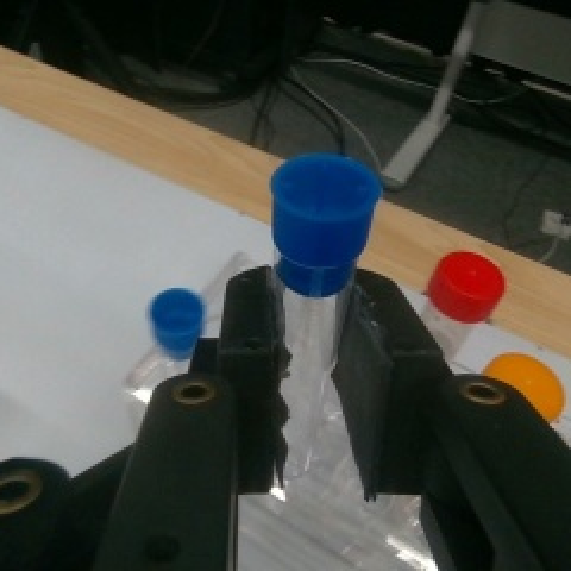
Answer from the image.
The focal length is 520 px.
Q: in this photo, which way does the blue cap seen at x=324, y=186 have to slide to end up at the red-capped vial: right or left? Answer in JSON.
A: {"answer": "right"}
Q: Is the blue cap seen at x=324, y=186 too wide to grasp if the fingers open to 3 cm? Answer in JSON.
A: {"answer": false}
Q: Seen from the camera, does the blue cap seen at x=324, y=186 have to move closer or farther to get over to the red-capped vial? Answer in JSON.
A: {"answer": "farther"}
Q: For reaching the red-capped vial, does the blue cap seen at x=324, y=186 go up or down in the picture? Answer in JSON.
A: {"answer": "down"}
